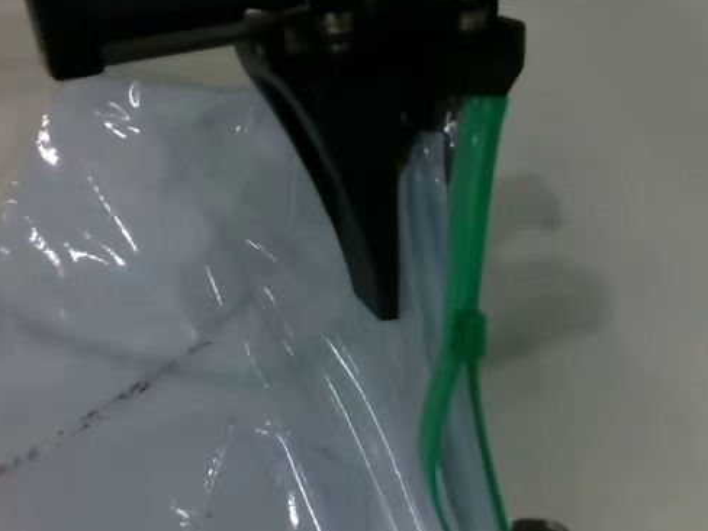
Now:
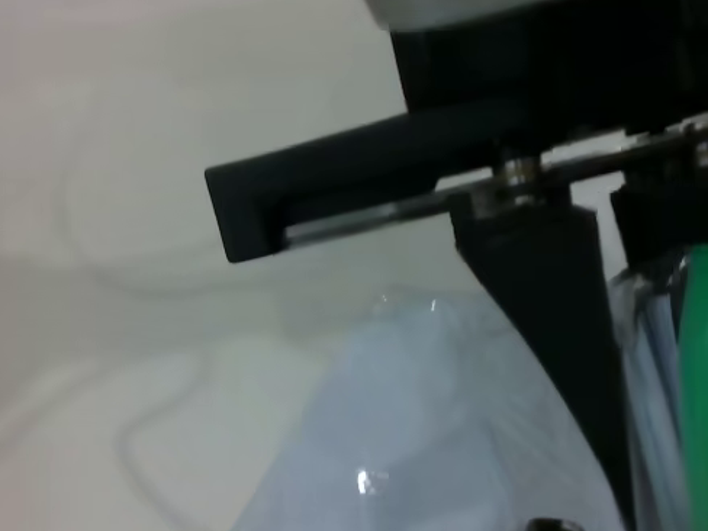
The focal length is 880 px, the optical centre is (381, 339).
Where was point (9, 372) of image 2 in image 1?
out of view
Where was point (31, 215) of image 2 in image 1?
out of view
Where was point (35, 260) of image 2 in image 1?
out of view
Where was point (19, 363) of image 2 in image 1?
out of view
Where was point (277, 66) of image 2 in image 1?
out of view
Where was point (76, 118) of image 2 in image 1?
out of view
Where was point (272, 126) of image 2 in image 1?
out of view
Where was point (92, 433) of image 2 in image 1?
out of view
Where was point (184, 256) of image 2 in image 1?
out of view
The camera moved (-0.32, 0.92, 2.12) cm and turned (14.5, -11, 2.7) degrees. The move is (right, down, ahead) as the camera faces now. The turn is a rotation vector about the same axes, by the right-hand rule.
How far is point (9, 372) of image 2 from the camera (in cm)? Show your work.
Same point in image 1: out of view, so can't triangulate
Depth: about 36.7 cm
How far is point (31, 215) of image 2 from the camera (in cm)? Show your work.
Same point in image 1: out of view, so can't triangulate
Depth: about 42.3 cm
